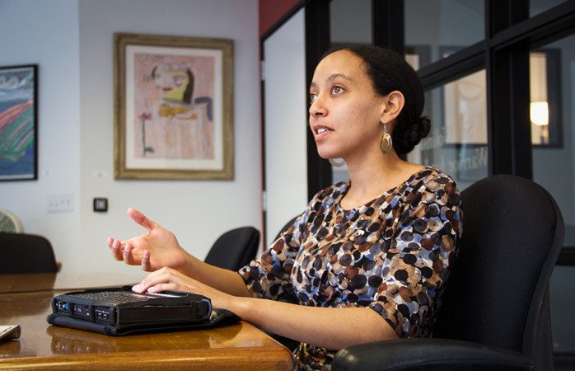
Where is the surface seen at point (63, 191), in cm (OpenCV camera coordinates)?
(-155, 4, 530)

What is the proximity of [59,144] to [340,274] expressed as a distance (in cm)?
406

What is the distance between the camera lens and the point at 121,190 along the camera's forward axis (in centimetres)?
532

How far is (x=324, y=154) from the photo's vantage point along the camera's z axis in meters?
1.84

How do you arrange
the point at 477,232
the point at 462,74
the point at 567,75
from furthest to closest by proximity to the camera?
the point at 462,74
the point at 567,75
the point at 477,232

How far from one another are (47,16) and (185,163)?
4.68ft

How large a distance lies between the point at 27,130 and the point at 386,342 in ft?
15.4

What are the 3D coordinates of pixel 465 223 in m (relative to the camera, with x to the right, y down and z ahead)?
(0.38, 0.08, 1.66)

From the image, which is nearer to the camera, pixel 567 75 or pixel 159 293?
pixel 159 293

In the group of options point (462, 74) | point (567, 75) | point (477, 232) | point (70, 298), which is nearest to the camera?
point (70, 298)

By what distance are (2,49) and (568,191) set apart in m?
4.33

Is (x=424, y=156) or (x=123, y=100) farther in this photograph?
(x=123, y=100)

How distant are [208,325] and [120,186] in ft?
13.7

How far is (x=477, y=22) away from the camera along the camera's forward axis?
3.20 m

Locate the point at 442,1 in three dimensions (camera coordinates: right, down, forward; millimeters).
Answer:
(715, -848, 3531)

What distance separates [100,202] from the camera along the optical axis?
207 inches

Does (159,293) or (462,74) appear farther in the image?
(462,74)

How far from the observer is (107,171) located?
5.30m

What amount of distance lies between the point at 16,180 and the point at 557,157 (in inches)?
155

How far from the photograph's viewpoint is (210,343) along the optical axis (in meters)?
1.12

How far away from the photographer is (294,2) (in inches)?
195

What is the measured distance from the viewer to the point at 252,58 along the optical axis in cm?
567

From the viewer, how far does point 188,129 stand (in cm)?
548
